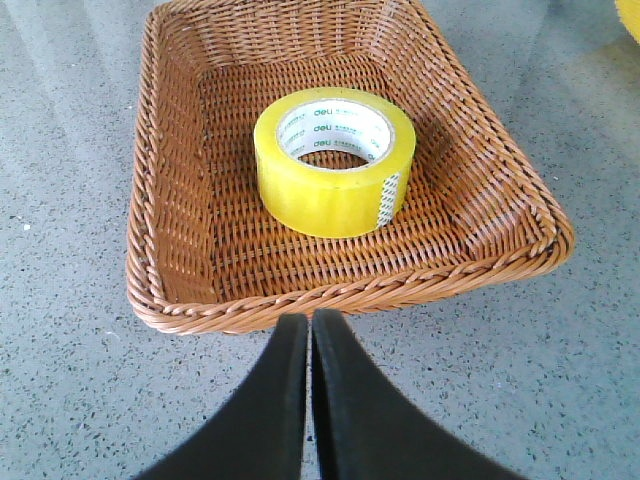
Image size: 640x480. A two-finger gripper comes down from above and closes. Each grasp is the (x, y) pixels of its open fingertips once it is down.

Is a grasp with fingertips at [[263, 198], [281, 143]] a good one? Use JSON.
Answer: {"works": false, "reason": "too_narrow"}

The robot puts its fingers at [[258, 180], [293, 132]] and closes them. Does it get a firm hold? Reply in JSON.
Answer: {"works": false, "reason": "too_narrow"}

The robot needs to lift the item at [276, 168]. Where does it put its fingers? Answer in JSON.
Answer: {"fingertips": [[238, 153], [315, 157]]}

